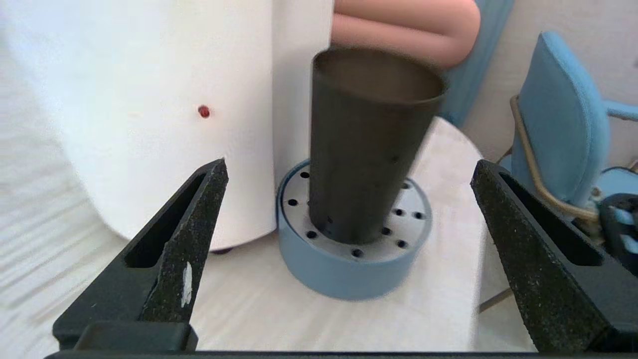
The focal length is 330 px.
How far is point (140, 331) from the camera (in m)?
0.061
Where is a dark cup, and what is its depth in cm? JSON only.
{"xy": [375, 86], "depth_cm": 20.7}
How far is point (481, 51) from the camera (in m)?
1.031
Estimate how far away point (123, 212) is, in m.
0.240
